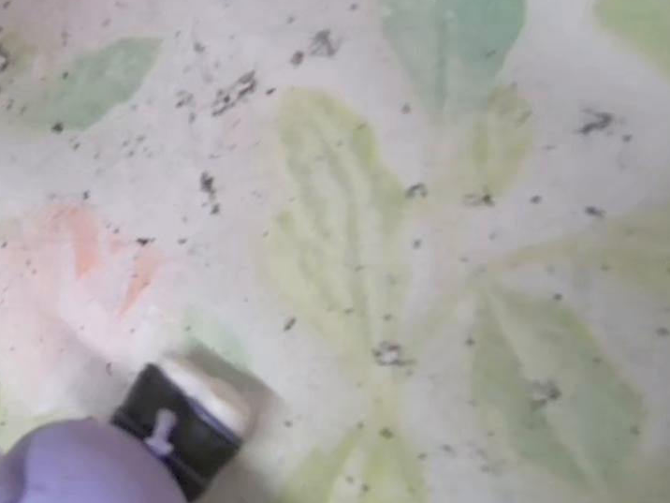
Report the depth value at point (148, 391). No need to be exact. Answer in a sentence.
It's 112 mm away.
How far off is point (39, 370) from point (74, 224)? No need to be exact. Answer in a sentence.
I get 32 mm.
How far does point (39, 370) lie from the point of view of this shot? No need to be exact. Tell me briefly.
122 mm.
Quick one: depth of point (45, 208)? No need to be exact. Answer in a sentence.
I'd say 135 mm.
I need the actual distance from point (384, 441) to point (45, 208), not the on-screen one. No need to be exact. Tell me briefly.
Roughly 87 mm.
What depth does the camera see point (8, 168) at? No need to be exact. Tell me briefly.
Roughly 138 mm from the viewpoint.
